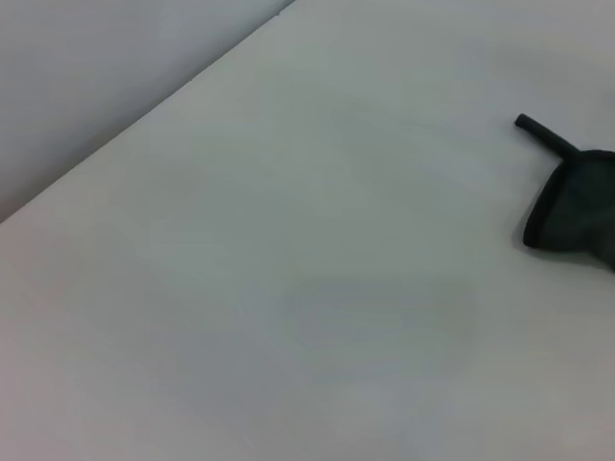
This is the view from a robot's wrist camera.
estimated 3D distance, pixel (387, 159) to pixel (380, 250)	7.6 centimeters
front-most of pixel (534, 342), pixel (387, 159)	pixel (534, 342)
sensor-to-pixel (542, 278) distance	43.6 centimeters
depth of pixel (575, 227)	44.4 centimeters
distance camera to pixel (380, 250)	44.0 centimeters
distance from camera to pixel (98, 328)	38.9 centimeters
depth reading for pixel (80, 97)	46.0 centimeters
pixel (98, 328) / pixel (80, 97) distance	14.6 centimeters
